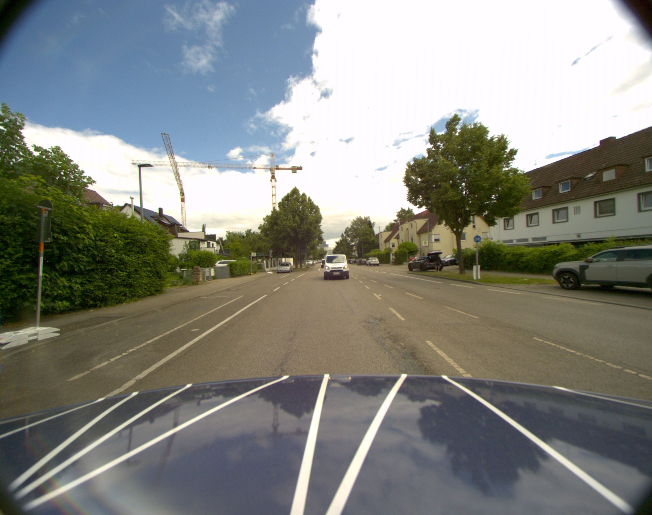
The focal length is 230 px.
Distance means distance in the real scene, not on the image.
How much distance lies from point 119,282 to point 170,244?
11.9 feet

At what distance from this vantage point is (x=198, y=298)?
413 inches

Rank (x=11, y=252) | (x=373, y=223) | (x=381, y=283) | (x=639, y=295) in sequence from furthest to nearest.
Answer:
(x=373, y=223)
(x=381, y=283)
(x=639, y=295)
(x=11, y=252)

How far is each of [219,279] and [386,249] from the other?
1582 inches

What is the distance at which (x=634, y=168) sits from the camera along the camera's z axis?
18349 mm

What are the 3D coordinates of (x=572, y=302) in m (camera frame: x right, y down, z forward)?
(8.36, 1.43, 7.79)

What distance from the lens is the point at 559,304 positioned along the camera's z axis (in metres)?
7.67

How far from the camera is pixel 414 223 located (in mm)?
43233

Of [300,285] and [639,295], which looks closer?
[639,295]

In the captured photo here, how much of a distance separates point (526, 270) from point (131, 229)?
77.1 ft

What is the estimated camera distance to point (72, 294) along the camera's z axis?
6.85 meters

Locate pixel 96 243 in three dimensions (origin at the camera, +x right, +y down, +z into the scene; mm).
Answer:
(-7550, -556, 7491)

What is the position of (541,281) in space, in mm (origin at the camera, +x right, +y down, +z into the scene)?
(11614, 1173, 12402)

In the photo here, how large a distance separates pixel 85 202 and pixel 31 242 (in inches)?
150

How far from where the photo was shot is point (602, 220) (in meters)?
19.4

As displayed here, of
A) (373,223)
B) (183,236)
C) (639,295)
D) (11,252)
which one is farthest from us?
(373,223)

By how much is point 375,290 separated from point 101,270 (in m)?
11.1

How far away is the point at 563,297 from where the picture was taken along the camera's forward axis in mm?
8473

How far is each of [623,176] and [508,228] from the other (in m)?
9.85

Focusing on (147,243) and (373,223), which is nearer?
(147,243)

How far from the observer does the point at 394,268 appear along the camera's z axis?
3413 cm

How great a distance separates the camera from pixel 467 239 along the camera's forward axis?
38486 millimetres

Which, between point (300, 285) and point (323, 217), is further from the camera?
point (323, 217)
